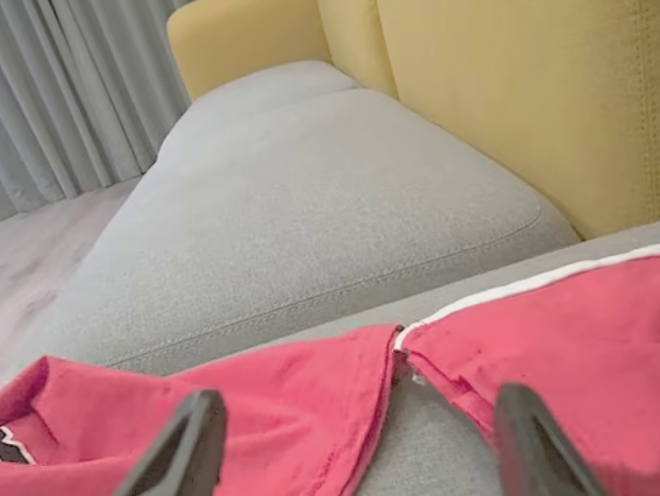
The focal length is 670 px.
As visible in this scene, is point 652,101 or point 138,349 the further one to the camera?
point 138,349

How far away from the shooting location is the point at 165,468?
0.089m

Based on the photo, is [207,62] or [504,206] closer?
[504,206]

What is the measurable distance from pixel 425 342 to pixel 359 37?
1596mm

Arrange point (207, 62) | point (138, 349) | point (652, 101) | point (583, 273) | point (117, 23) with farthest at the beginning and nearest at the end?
point (117, 23) > point (207, 62) > point (138, 349) > point (652, 101) > point (583, 273)

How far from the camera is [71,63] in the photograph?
3550 millimetres

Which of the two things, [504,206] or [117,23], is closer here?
[504,206]

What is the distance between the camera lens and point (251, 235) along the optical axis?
0.685m

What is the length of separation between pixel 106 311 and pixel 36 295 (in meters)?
1.686

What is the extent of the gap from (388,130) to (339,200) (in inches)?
12.49

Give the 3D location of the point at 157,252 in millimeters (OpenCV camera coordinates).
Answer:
(-182, 6, 719)

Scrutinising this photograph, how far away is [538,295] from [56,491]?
0.680ft

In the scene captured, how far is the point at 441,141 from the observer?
87.7 centimetres

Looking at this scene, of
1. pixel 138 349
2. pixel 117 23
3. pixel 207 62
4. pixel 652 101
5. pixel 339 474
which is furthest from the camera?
pixel 117 23

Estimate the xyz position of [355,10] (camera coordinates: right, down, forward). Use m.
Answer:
(0.064, -0.570, 1.735)

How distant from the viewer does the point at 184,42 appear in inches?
108.88

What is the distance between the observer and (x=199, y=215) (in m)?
0.786

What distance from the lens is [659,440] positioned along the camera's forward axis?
0.185m

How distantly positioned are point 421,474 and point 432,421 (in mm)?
33

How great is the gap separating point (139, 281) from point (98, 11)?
10.523 feet

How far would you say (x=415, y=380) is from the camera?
29.2 centimetres

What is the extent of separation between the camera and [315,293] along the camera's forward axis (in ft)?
1.897

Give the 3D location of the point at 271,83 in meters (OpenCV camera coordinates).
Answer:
(-0.176, -0.487, 2.133)
